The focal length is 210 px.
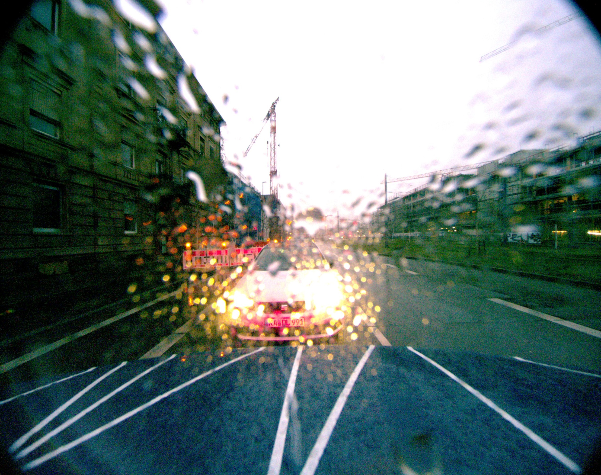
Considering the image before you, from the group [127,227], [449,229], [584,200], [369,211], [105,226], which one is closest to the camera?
[105,226]

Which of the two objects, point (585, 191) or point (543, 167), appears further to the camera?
point (543, 167)

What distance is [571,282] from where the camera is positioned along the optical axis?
19.8 ft

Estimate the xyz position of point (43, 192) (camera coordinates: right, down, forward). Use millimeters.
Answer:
(-9623, -1772, 7871)

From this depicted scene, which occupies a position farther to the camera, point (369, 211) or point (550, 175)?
point (550, 175)

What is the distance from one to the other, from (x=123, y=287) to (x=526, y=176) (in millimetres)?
67410

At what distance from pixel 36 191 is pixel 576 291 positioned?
17.2 metres

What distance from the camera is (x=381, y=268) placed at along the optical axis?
10005 millimetres

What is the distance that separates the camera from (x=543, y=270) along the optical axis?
8.64 metres

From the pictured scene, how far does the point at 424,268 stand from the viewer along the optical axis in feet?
31.7

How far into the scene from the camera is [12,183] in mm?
6871

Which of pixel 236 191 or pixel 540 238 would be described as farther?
pixel 540 238

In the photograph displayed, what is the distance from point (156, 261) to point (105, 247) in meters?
3.40

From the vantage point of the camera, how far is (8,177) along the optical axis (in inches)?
266

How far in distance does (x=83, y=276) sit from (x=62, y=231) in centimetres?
194

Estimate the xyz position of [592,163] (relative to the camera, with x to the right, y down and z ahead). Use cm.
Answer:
(4647, -1220, 3373)

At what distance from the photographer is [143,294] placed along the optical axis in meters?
6.65

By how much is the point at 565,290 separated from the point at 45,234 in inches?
669

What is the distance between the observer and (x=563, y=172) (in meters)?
37.5

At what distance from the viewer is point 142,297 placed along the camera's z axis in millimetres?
6381

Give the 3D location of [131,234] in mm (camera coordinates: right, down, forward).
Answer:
(-9530, -318, 11804)

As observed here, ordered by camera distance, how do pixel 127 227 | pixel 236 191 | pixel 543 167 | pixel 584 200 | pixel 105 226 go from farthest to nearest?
pixel 543 167
pixel 584 200
pixel 236 191
pixel 127 227
pixel 105 226

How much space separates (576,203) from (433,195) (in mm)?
35114
